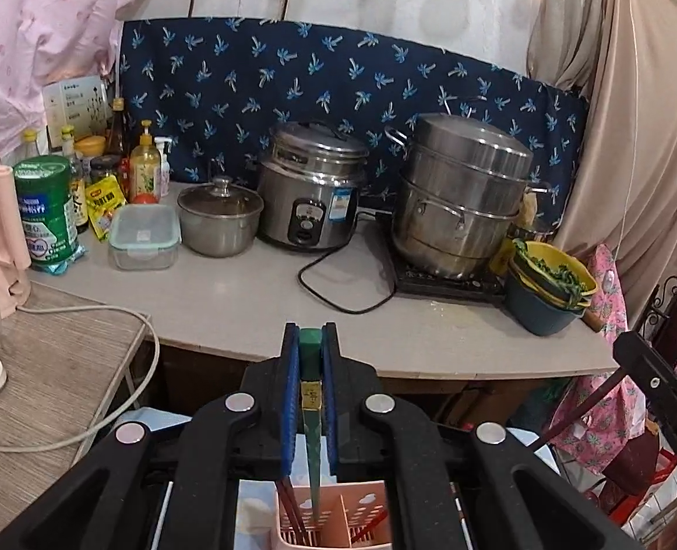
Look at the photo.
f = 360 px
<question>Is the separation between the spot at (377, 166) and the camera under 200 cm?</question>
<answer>Yep</answer>
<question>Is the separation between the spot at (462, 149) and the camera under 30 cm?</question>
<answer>Nope</answer>
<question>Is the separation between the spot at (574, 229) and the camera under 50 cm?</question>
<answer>Nope</answer>
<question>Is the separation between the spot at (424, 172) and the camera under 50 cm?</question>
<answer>Nope</answer>
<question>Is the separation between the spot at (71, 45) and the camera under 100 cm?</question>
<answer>Yep</answer>
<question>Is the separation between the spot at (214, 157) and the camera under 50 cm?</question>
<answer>Nope</answer>
